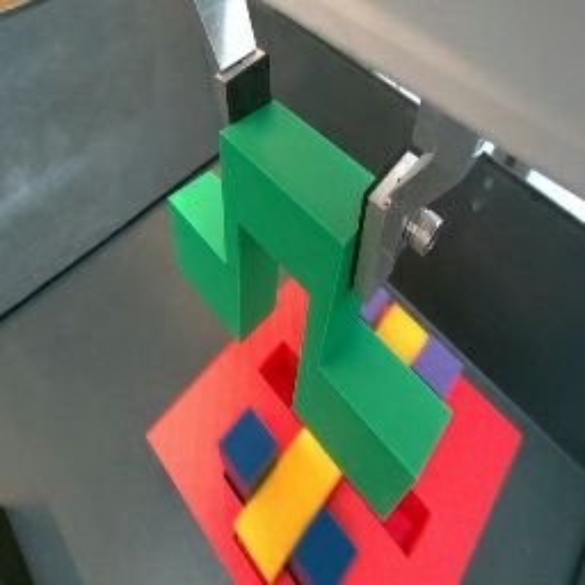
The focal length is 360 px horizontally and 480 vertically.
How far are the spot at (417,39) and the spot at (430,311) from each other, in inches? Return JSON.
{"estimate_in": 15.1}
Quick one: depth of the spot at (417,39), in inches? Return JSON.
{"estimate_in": 2.6}
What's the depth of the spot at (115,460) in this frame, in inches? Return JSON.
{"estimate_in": 13.2}
